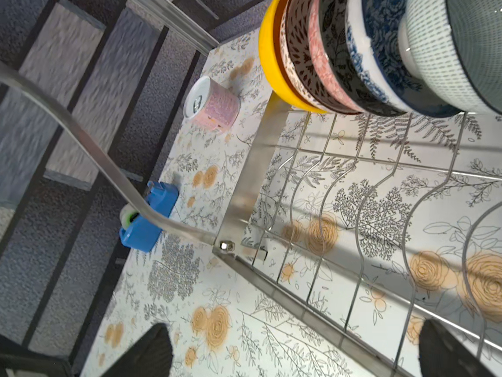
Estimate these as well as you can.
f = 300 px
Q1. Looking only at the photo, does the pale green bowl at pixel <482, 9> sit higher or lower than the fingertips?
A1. higher

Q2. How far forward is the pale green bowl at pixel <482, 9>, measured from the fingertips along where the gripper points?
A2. 150 millimetres

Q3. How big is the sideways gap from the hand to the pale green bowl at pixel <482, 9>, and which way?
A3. 120 millimetres to the right

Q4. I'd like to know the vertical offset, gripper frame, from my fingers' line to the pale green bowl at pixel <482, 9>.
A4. 89 millimetres up

